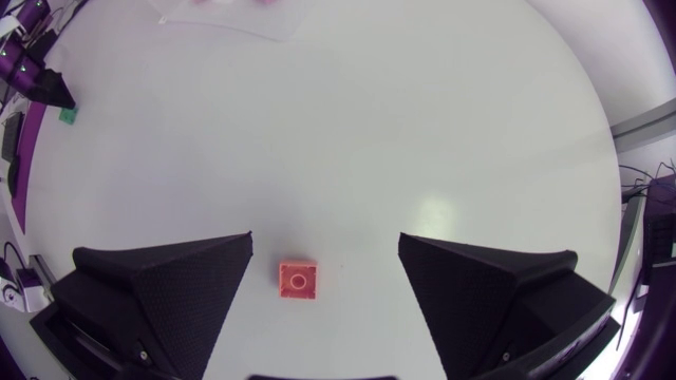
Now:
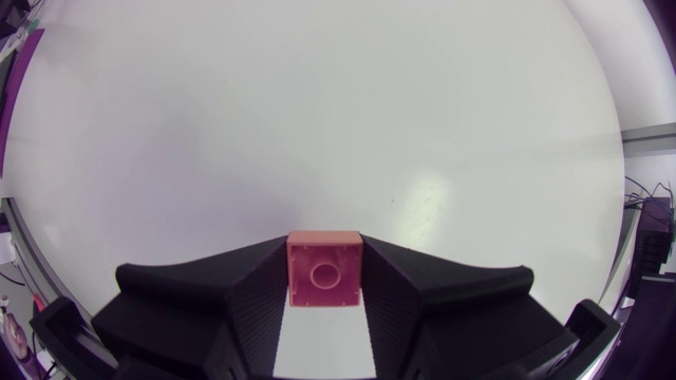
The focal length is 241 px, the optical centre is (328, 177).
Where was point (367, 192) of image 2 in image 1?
[320, 262]
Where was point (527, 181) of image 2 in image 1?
[483, 226]
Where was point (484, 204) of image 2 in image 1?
hidden
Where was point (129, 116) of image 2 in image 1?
[139, 207]
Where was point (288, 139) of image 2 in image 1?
[257, 227]
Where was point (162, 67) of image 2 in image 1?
[157, 167]
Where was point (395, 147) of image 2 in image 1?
[340, 224]
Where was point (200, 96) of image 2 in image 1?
[189, 194]
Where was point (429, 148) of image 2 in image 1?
[371, 220]
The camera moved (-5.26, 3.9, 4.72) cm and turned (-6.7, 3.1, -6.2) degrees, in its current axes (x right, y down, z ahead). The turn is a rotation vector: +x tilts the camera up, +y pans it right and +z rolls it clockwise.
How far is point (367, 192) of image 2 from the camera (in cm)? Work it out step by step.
Same point in image 1: (320, 262)
Lens distortion: small
Corrected for the turn = (320, 262) rotated by (6.7, -3.1, 6.2) degrees = (300, 230)
Parallax in x = 300 - 367 = -67 px
Pixels from centre = 300 - 328 = -28 px
Depth = (focal length · move right - pixels from centre · move ahead) / parallax = (241 · (-5.26) - (-28) · 4.72) / (-67) = (-1267.66 - (-132.16)) / (-67) = -1135.5 / (-67) = 16.9 cm
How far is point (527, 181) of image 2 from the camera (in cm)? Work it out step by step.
Same point in image 1: (483, 226)
Lens distortion: too large to triangulate
Estimated depth ≈ 18.1 cm
